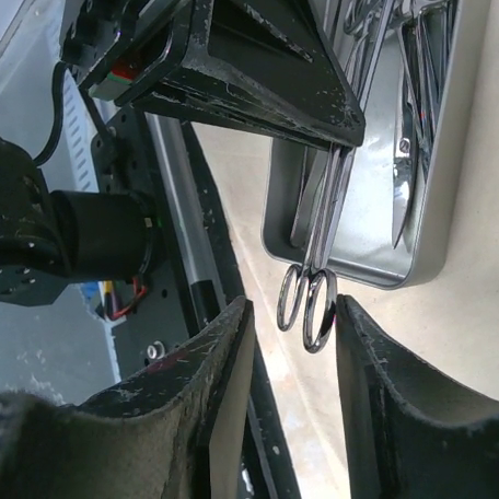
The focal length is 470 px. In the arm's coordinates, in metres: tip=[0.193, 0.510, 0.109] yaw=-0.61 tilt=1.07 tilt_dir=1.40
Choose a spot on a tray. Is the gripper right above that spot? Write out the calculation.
Tray: pixel (366, 260)
Spot straight below the gripper: (413, 290)
Error right in the picture ≈ -0.024 m
Error up in the picture ≈ 0.014 m
Picture right, in the arm's axes = (cos(yaw), sin(yaw)) = (cos(-0.61), sin(-0.61)) = (0.820, -0.573)
Picture up, in the arm's axes = (-sin(yaw), cos(yaw)) = (0.573, 0.820)
Move = error right × picture right + error up × picture up = -0.024 × (0.820, -0.573) + 0.014 × (0.573, 0.820) = (-0.012, 0.025) m
New position = tip + move = (0.193, 0.510) + (-0.012, 0.025) = (0.181, 0.535) m
Distance to move = √((-0.012)² + 0.025²) = 0.028 m
Lined up (within 0.02 m)? 0.028 ≥ 0.02, so no
